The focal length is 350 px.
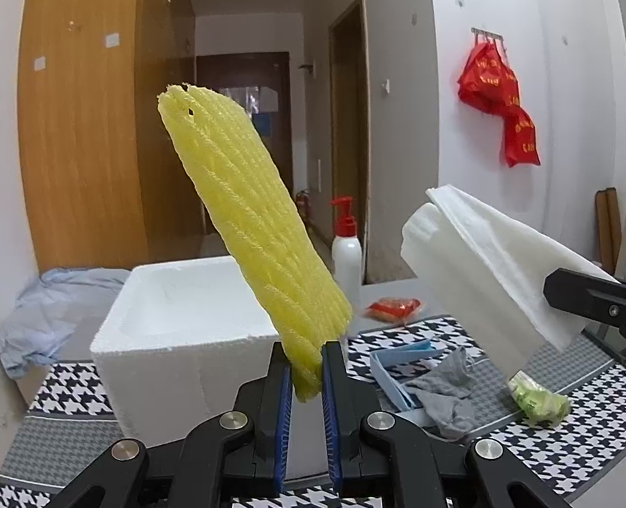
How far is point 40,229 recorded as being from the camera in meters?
1.225

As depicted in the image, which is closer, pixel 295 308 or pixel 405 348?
pixel 295 308

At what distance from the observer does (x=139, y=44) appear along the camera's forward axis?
1.181 m

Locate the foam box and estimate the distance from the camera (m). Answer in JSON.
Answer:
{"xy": [187, 320], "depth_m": 0.357}

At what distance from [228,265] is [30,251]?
1.450 metres

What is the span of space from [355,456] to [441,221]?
0.146 m

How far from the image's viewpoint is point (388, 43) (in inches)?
66.50

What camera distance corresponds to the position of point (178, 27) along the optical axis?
83.28 inches

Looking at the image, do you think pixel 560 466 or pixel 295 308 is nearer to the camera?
pixel 295 308

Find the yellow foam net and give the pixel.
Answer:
[244,229]

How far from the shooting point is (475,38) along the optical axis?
1.285 m

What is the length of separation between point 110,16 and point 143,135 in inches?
22.46

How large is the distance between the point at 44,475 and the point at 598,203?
8.890 ft

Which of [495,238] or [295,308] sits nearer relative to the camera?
[295,308]

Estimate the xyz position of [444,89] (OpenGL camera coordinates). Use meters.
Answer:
(0.570, 0.714, -1.335)

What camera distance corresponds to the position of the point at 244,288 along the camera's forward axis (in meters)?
0.364

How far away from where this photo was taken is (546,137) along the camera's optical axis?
1.525 metres

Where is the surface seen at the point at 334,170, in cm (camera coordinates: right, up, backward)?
(18.2, 70.8, -294.3)

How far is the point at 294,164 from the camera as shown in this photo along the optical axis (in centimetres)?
390.3
